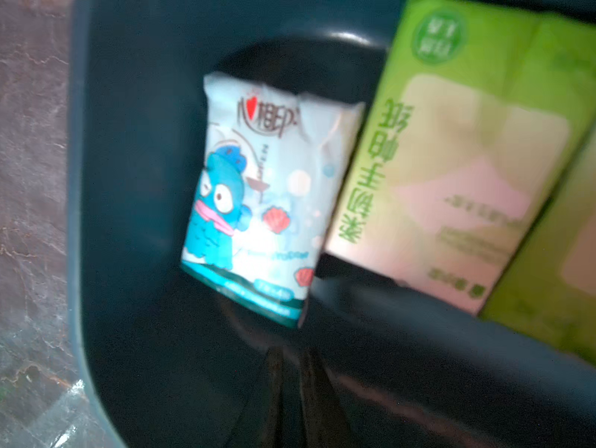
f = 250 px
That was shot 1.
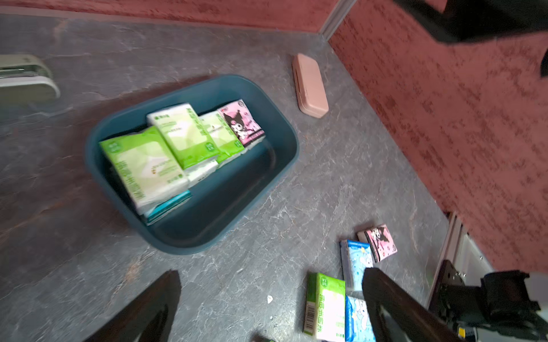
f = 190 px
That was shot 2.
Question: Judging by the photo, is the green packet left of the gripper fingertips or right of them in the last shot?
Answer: left

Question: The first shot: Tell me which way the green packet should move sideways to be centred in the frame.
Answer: left

